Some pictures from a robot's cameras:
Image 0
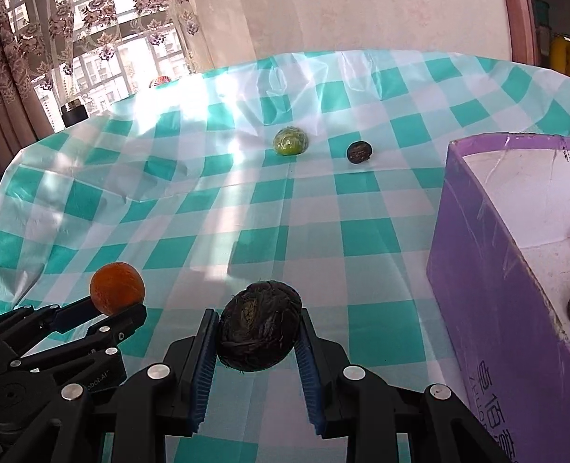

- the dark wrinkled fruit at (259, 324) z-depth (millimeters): 102
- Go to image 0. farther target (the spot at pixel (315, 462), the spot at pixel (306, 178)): spot at pixel (306, 178)
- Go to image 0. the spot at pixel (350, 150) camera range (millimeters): 414
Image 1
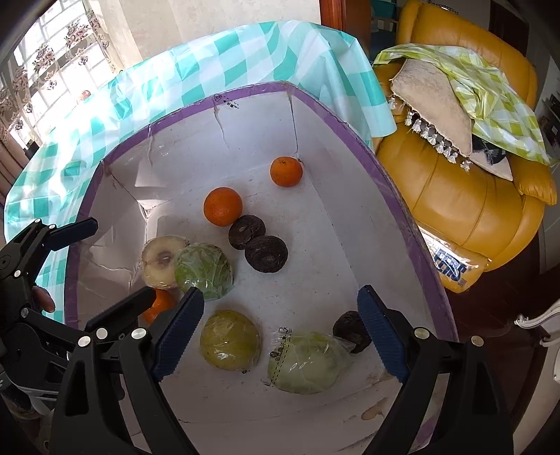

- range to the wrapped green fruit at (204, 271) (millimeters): 179
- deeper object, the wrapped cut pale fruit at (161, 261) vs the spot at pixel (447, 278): spot at pixel (447, 278)
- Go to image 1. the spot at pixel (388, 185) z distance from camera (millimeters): 112
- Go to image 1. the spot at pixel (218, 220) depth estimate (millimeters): 224
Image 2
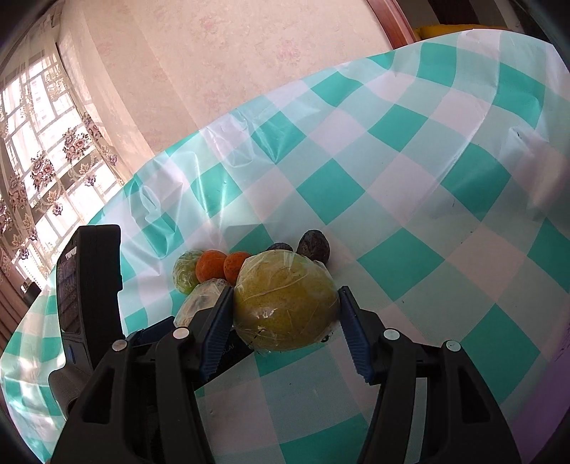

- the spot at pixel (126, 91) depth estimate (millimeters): 509
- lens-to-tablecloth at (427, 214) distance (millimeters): 171
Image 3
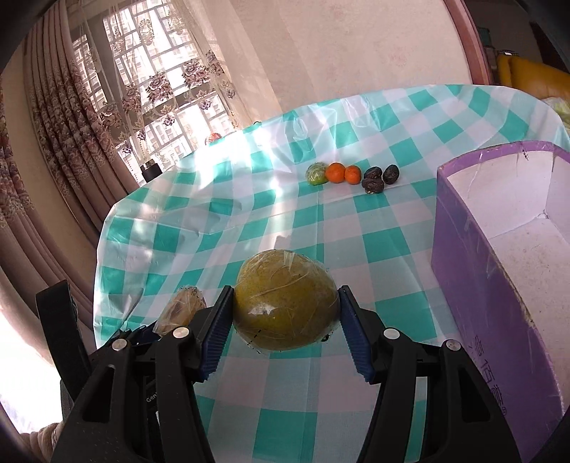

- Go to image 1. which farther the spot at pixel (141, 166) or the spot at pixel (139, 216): spot at pixel (139, 216)
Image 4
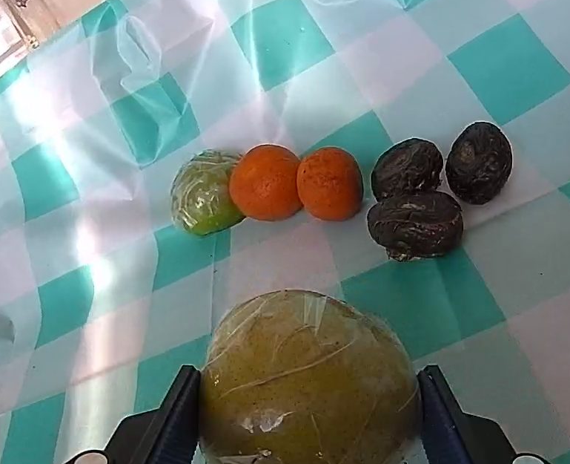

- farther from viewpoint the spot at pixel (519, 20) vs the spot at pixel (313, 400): spot at pixel (519, 20)
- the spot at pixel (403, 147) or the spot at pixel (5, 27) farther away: spot at pixel (5, 27)
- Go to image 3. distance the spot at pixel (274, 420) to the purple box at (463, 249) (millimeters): 211
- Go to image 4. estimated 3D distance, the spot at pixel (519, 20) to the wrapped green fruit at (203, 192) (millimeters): 221
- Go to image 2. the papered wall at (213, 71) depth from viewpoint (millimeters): 567
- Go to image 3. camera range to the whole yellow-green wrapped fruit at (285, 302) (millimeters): 97
